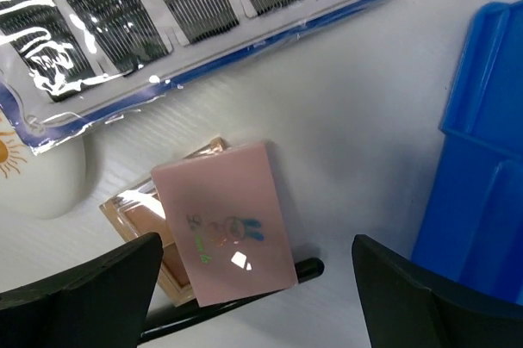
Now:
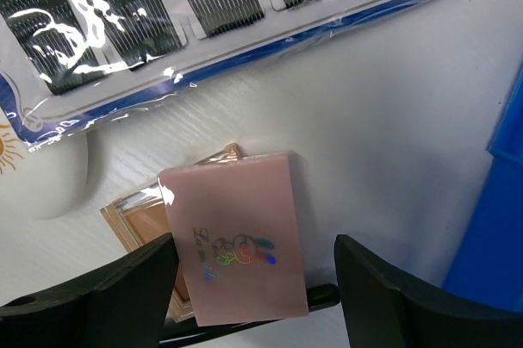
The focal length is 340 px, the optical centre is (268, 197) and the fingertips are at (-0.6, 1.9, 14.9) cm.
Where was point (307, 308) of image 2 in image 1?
[297, 282]
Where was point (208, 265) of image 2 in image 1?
[204, 248]
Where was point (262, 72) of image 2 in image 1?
[240, 72]
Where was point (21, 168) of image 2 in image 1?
[25, 171]
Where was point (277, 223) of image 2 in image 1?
[261, 203]
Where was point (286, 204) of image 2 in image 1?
[267, 186]
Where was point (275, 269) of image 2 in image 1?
[264, 246]
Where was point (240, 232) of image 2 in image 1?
[229, 214]
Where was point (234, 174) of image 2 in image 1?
[219, 163]
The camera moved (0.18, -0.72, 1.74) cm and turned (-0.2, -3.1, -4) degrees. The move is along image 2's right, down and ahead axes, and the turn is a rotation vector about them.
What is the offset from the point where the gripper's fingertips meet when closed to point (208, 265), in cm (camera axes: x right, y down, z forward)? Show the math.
Match in image 1: (204, 248)
Lens distortion: small
Without the rotation = (204, 248) rotated by (0.2, 3.1, 4) degrees = (220, 242)
Disparity in y = 242 - 265 = -23 px
Pixels from centre = 242 - 197 = 45 px
Depth = (focal length * move down - pixels from centre * move ahead) / disparity = (340 * (-0.72) - 45 * 1.74) / (-23) = (-244.8 - 78.3) / (-23) = -323.1 / (-23) = 14.0 cm
Right of the camera = (x - centre x) * depth / focal length = (208 - 268) * 14.0 / 340 = -2.5 cm
Down from the camera = (y - centre y) * depth / focal length = (265 - 197) * 14.0 / 340 = 2.8 cm
Offset = (right, down, depth) - fingertips = (-2.5, 2.8, 14.0) - (-0.6, 1.9, 14.9) = (-1.9, 0.9, -0.9) cm
Would closing now pinch that exact spot? yes
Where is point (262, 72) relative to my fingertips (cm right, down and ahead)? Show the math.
Match in image 1: (240, 72)
Lens distortion: small
Without the rotation = (240, 72) rotated by (0.2, 3.1, 4) degrees = (267, 70)
Disparity in x = 267 - 262 = 5 px, too small to triangulate
Depth ~ 13.4 cm
Right of the camera = (x - centre x) * depth / focal length = (262 - 268) * 13.4 / 340 = -0.2 cm
Down from the camera = (y - centre y) * depth / focal length = (72 - 197) * 13.4 / 340 = -4.9 cm
Offset = (right, down, depth) - fingertips = (-0.2, -4.9, 13.4) - (-0.6, 1.9, 14.9) = (0.4, -6.8, -1.5) cm
Would closing now pinch that exact spot? no
